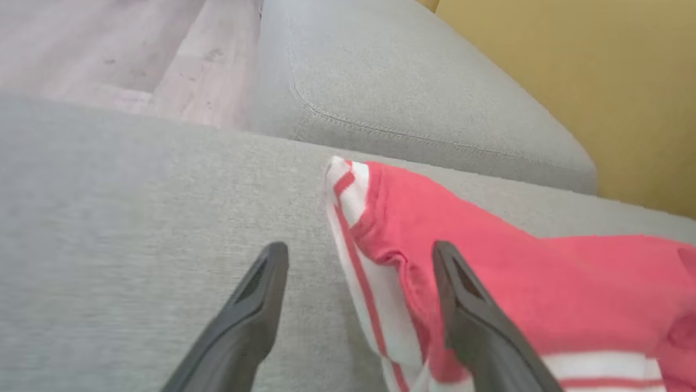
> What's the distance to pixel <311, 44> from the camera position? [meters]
0.599 meters
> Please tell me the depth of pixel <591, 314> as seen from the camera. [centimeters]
12.4 centimeters
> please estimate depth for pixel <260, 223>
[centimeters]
20.3 centimeters
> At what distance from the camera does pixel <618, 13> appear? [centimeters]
67.8 centimeters
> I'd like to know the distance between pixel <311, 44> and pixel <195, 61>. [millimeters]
826 millimeters
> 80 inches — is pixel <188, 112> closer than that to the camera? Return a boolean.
true
